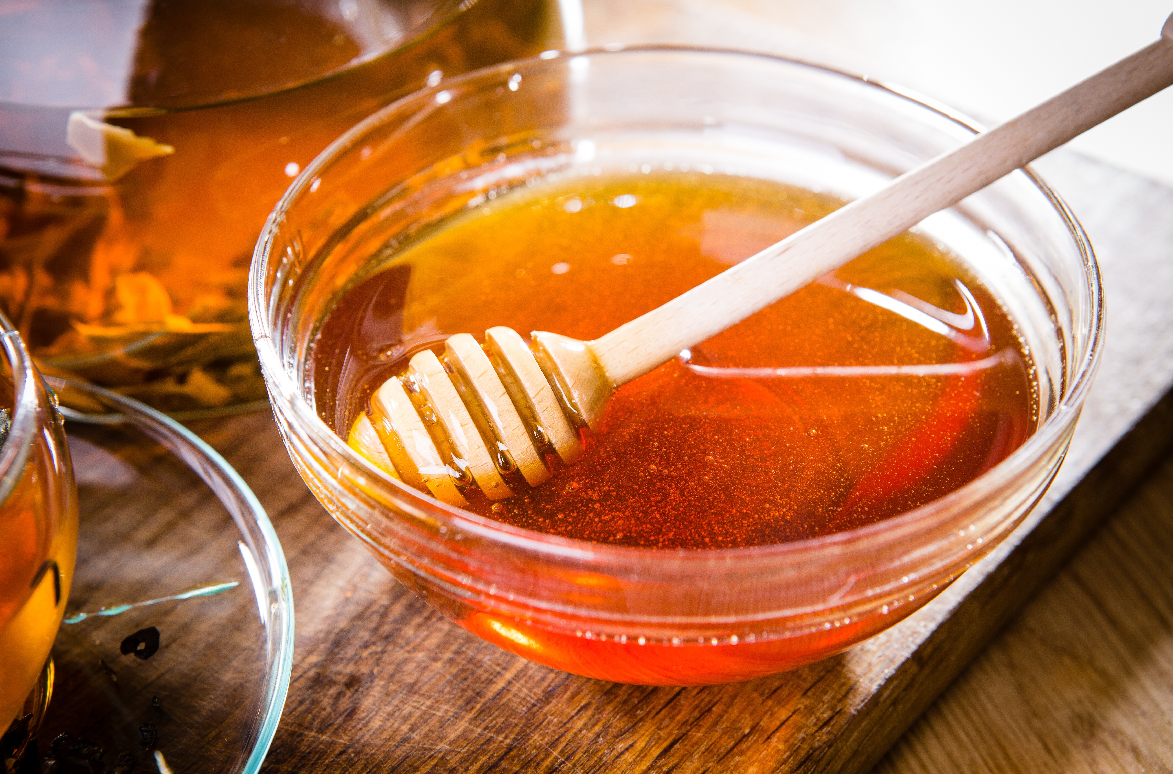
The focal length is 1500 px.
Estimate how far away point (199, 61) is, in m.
0.25
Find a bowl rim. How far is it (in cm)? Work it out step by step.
Position in the image: (676, 555)
Endpoints: (248, 303), (1086, 385)
Size in pixels = sqrt((1086 - 248)^2 + (385 - 303)^2) = 842 px
Physical size: about 10.8 cm
Depth = focal length * physical size / size in pixels = 1500 * 10.8 / 842 = 19.2 cm
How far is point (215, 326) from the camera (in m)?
0.26
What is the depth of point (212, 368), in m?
0.26
